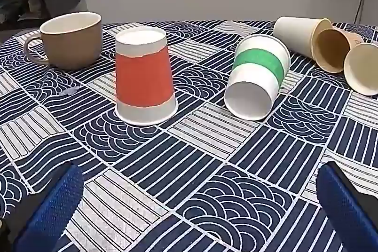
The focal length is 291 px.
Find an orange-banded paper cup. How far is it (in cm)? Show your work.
Position in the image: (145, 78)
Edge pixels: (145, 26), (146, 125)
Apparent size = √((146 - 145)² + (125 - 26)²) = 99 px
Real size ≈ 10.6 cm
Distance from the camera = focal length · real size / apparent size = 291 · 10.6 / 99 = 31.2 cm
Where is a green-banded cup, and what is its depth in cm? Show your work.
Position in the image: (258, 76)
Edge pixels: (231, 70), (282, 83)
Apparent size = √((282 - 231)² + (83 - 70)²) = 53 px
Real size ≈ 5.8 cm
Distance from the camera = focal length · real size / apparent size = 291 · 5.8 / 53 = 31.8 cm
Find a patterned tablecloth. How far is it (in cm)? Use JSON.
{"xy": [199, 200], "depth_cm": 22.4}
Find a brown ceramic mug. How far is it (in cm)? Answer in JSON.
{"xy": [72, 46], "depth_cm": 38.6}
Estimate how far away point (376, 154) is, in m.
0.264
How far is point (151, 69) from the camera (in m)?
0.288
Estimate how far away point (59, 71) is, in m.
0.410
